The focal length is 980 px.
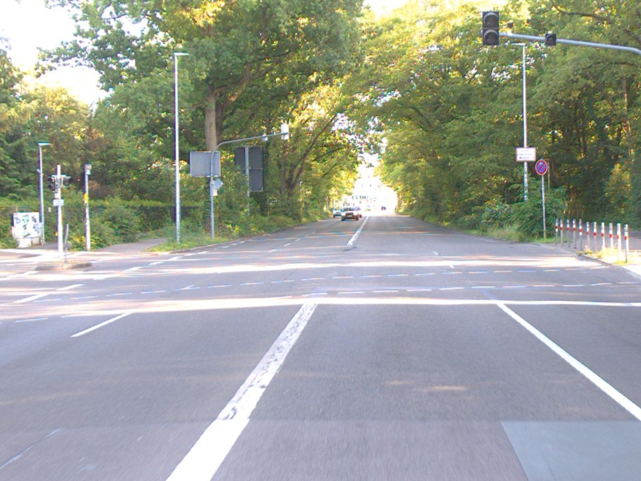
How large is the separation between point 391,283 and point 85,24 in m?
38.8

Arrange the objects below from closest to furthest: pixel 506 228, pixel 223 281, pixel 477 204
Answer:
pixel 223 281 → pixel 506 228 → pixel 477 204

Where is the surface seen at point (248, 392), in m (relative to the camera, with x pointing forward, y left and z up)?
(8.29, 0.59, -1.20)

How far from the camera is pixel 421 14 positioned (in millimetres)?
69757

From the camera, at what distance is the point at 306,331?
1235 centimetres

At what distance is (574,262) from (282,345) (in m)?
16.9

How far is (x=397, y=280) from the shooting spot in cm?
2075

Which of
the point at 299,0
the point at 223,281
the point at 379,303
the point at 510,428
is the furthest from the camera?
the point at 299,0

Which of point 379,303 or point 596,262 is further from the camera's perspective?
point 596,262

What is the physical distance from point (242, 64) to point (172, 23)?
4.17 meters

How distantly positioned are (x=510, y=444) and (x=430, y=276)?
51.7 feet

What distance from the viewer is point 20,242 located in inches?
1765

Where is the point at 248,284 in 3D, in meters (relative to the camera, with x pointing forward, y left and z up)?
(21.39, 1.53, -0.91)

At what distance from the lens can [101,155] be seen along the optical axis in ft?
263

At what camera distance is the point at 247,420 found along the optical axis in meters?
7.13

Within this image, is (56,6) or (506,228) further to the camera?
(56,6)

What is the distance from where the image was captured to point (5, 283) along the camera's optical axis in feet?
84.3

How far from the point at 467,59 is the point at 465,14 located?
451 cm

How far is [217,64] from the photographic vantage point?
51.2 m

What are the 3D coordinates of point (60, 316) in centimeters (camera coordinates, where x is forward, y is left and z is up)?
(1681, 432, -120)

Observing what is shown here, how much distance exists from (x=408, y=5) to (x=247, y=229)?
21.0m

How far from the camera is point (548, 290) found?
17952mm
